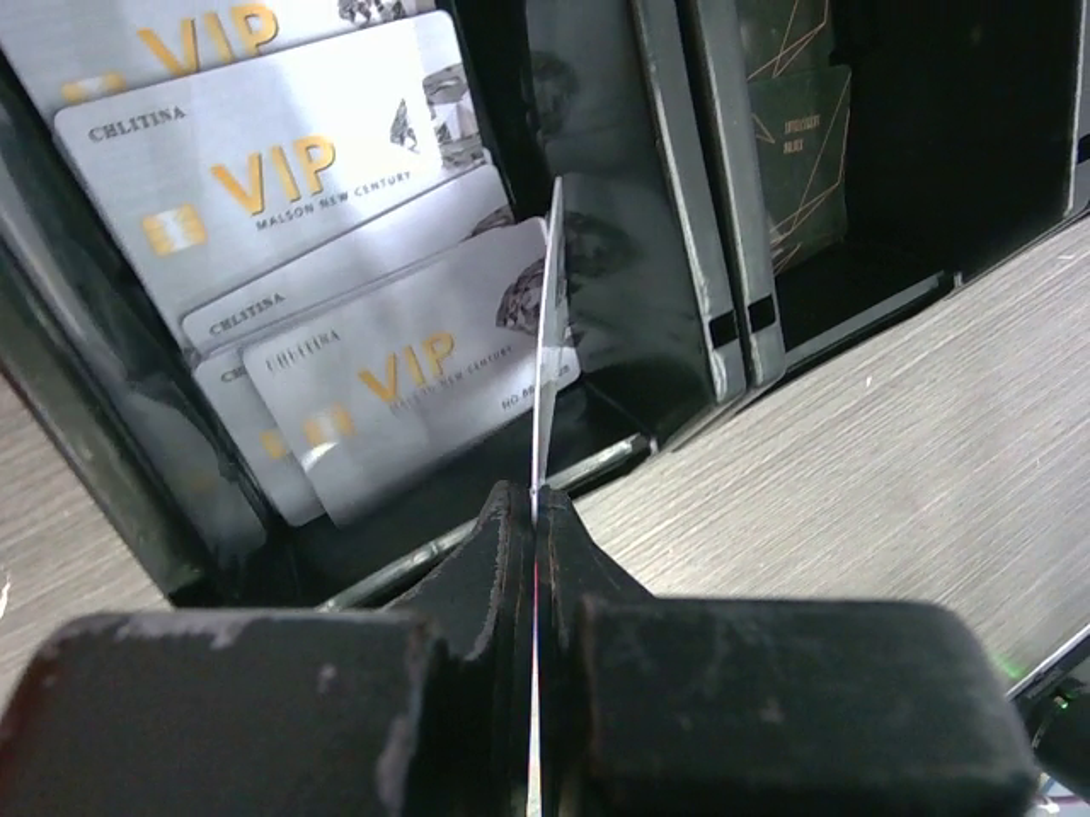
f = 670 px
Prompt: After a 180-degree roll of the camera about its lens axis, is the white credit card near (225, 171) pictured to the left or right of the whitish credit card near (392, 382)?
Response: right

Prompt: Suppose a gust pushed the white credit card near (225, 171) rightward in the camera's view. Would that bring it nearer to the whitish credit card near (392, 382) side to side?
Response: yes

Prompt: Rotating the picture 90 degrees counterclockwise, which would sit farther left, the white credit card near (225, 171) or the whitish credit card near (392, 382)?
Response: the white credit card

